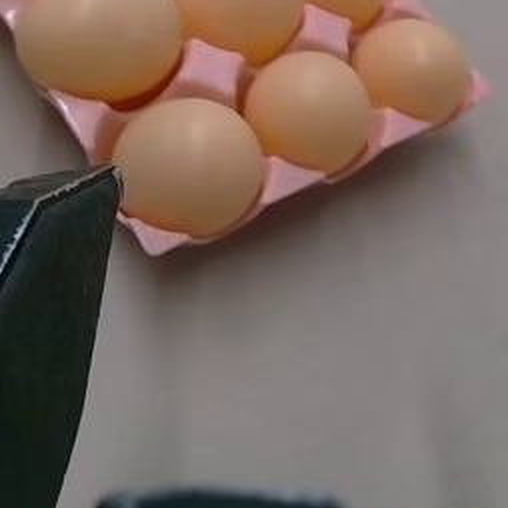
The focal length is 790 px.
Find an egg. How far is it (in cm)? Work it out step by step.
Position in the image: (189, 155)
Edges: (164, 103), (211, 233)
Span in the image = sqrt((211 - 164)**2 + (233 - 103)**2) = 138 px
Real span ~ 3.8 cm
Depth = focal length * real span / span in the image = 790 * 3.8 / 138 = 21.8 cm
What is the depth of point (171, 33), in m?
0.236
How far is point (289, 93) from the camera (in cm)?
23.4
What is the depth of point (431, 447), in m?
0.216
